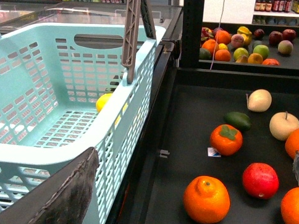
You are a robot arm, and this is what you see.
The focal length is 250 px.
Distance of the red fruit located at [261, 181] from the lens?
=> 21 in
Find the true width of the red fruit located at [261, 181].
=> 3 in
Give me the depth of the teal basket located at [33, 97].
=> 19 in
